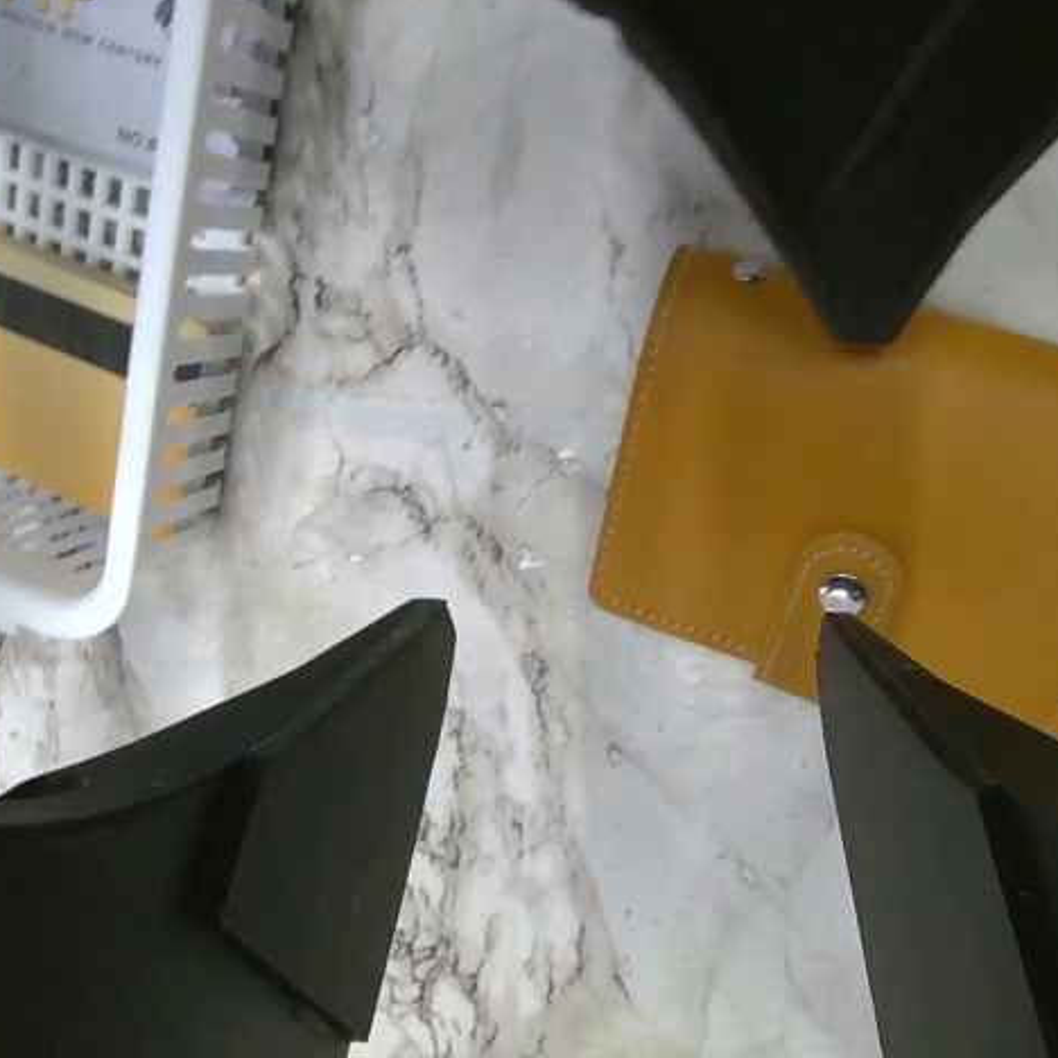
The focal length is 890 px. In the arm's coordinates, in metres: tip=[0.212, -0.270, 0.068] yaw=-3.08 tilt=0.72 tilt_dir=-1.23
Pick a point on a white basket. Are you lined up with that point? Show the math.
White basket: at (28, 559)
Going straight down, the gripper lands at: (679, 577)
Offset right in the image ≈ -0.152 m
Offset up in the image ≈ 0.000 m
Image right, in the arm's axes = (cos(yaw), sin(yaw)) = (cos(-3.08), sin(-3.08)) = (-0.998, -0.062)
Image up, in the arm's axes = (-sin(yaw), cos(yaw)) = (0.062, -0.998)
Move = offset right × image right + offset up × image up = -0.152 × (-0.998, -0.062) + 0.000 × (0.062, -0.998) = (0.152, 0.009) m
New position = tip + move = (0.212, -0.270) + (0.152, 0.009) = (0.364, -0.261) m
Distance to move = √(0.152² + 0.009²) = 0.152 m
Lined up (within 0.02 m)? 0.152 ≥ 0.02, so no
